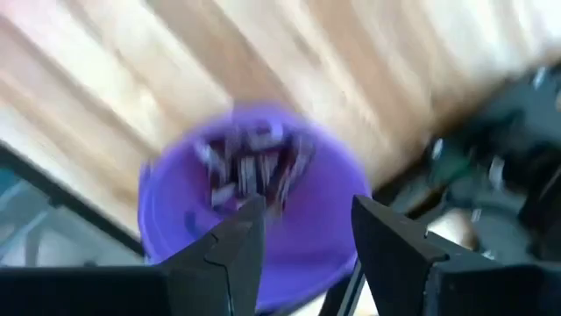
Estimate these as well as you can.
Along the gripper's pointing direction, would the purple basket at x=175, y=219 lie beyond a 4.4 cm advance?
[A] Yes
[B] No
A
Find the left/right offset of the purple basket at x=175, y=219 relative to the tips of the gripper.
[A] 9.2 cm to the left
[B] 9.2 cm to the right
A
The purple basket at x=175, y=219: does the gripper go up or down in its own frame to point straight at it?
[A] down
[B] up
A
